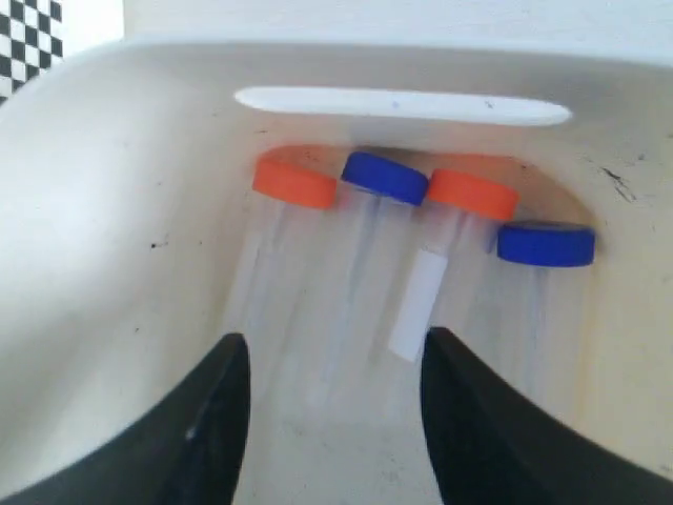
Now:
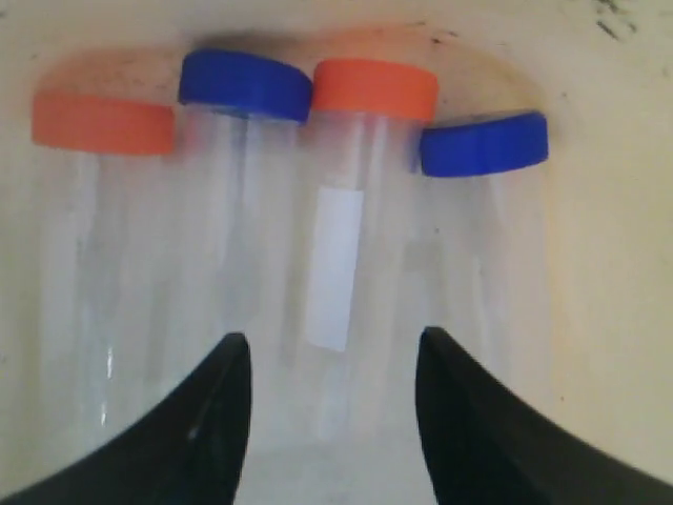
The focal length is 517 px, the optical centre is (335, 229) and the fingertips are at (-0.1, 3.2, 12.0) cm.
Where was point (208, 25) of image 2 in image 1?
[369, 137]
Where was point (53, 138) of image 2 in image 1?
[263, 188]
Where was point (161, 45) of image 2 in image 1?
[337, 144]
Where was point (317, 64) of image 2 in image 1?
[433, 171]
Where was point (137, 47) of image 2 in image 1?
[323, 143]
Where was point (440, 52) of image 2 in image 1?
[525, 174]
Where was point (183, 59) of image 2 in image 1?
[349, 154]
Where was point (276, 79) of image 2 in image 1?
[404, 177]
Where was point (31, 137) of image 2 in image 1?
[251, 185]
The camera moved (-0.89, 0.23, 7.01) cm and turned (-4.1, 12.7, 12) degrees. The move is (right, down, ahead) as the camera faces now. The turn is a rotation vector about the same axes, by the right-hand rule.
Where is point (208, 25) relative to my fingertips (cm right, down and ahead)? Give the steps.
Match in image 1: (369, 137)
Lens distortion: small
Without the rotation = (369, 137) rotated by (4.1, -12.7, -12) degrees = (229, 104)
Disparity in y = 104 - 25 = 79 px
Pixels from centre = 104 - 229 = -125 px
Depth = (focal length * move down - pixels from centre * move ahead) / disparity = (517 * 0.23 - (-125) * 7.01) / 79 = (118.91 - (-876.25)) / 79 = 995.16 / 79 = 12.6 cm
Right of the camera = (x - centre x) * depth / focal length = (208 - 335) * 12.6 / 517 = -3.1 cm
Down from the camera = (y - centre y) * depth / focal length = (25 - 229) * 12.6 / 517 = -5.0 cm
Offset = (right, down, depth) - fingertips = (-3.1, -5.0, 12.6) - (-0.1, 3.2, 12.0) = (-3.0, -8.2, 0.6) cm
Between the fingers? no
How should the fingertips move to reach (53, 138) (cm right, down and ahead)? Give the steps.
Match in image 1: (263, 188)
Lens distortion: small
Without the rotation = (263, 188) rotated by (4.1, -12.7, -12) degrees = (128, 177)
Disparity in x = 128 - 53 = 75 px
Pixels from centre = 128 - 335 = -207 px
Depth = (focal length * move right - pixels from centre * move ahead) / disparity = (517 * (-0.89) - (-207) * 7.01) / 75 = (-460.13 - (-1451.07)) / 75 = 990.94 / 75 = 13.2 cm
Right of the camera = (x - centre x) * depth / focal length = (53 - 335) * 13.2 / 517 = -7.2 cm
Down from the camera = (y - centre y) * depth / focal length = (138 - 229) * 13.2 / 517 = -2.3 cm
Offset = (right, down, depth) - fingertips = (-7.2, -2.3, 13.2) - (-0.1, 3.2, 12.0) = (-7.1, -5.5, 1.2) cm
Between the fingers? no
